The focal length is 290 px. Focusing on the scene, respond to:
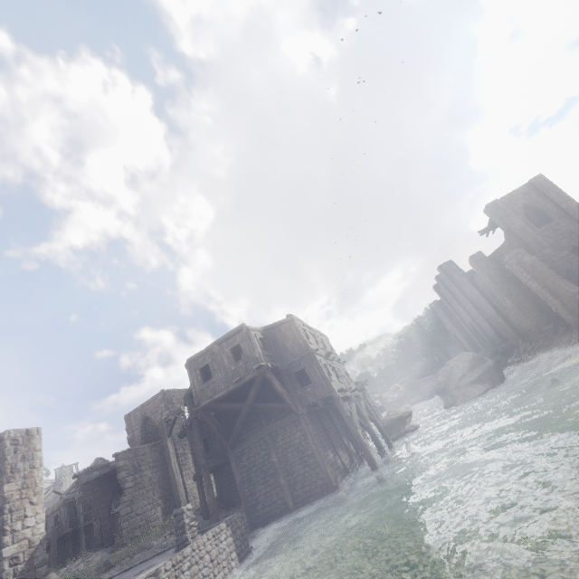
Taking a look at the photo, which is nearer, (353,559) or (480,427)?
(353,559)

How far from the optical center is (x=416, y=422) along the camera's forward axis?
1107 inches

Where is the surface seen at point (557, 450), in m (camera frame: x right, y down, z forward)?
(7.91, 4.76, 8.54)

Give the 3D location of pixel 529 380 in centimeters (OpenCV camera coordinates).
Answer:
(1635, 619, 1970)

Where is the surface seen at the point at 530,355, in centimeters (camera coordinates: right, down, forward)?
(2125, 586, 2552)

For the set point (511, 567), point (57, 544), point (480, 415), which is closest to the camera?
point (511, 567)

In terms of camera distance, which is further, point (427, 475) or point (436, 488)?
point (427, 475)

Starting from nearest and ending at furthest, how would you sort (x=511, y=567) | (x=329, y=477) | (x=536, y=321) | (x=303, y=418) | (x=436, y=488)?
(x=511, y=567) → (x=436, y=488) → (x=329, y=477) → (x=303, y=418) → (x=536, y=321)

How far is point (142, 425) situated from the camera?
2955 centimetres

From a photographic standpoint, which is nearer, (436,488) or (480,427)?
(436,488)

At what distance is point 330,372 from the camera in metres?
18.7

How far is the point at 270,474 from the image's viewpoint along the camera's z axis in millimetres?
16031

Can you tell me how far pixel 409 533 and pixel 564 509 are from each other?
392cm

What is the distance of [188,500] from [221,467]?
7.86 metres

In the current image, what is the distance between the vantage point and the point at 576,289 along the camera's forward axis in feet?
68.3

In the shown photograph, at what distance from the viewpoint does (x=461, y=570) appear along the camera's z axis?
5.75 m

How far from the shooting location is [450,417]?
73.4 ft

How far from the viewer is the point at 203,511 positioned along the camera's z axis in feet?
63.2

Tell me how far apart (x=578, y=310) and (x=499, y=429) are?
1437 centimetres

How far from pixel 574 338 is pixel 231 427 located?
2471 cm

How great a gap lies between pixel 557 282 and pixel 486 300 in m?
11.4

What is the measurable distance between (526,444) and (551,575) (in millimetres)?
7151

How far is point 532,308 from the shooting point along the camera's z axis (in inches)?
1054
